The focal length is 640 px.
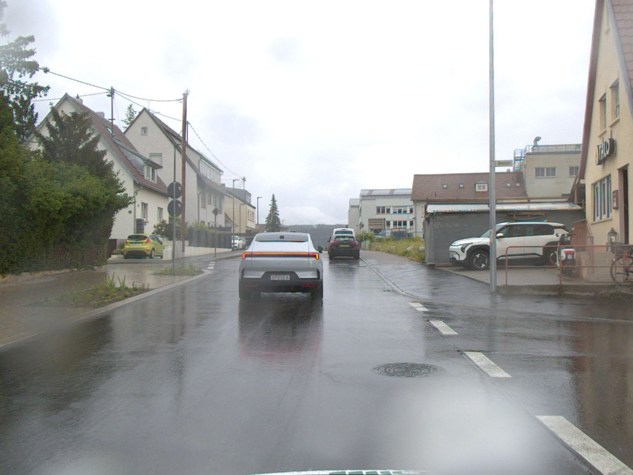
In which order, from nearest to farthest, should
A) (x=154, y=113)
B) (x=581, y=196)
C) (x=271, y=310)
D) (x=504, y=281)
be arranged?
(x=271, y=310) → (x=504, y=281) → (x=581, y=196) → (x=154, y=113)

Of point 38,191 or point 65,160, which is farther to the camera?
point 65,160

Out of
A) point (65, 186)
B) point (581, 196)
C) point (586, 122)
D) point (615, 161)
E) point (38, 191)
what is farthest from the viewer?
point (581, 196)

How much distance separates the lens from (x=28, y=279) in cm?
1853

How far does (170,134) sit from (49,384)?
154 ft

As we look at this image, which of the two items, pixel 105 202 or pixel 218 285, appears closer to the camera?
pixel 218 285

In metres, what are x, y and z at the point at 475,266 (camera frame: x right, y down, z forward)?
(5.50, 0.97, 21.83)

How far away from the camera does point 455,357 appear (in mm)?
7826

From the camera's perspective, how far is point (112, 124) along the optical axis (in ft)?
151

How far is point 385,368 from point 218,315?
7.20 meters

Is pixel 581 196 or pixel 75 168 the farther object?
pixel 581 196

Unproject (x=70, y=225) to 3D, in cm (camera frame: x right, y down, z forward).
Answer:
(-835, -40, 2212)

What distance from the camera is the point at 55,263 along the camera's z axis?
2099 centimetres

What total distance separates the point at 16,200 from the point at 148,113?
45.8 m

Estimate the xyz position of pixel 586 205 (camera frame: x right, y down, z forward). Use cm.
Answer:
(1018, -114, 2360)

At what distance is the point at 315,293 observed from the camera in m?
14.2

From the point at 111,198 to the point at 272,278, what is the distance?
36.4 feet

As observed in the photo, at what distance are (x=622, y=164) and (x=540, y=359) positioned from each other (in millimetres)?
12448

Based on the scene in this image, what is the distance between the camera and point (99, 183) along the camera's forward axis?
2264 cm

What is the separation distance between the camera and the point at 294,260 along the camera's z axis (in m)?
14.1

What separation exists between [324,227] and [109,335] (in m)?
12.6

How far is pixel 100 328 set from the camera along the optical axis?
2327cm

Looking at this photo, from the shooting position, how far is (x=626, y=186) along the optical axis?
18.2 m
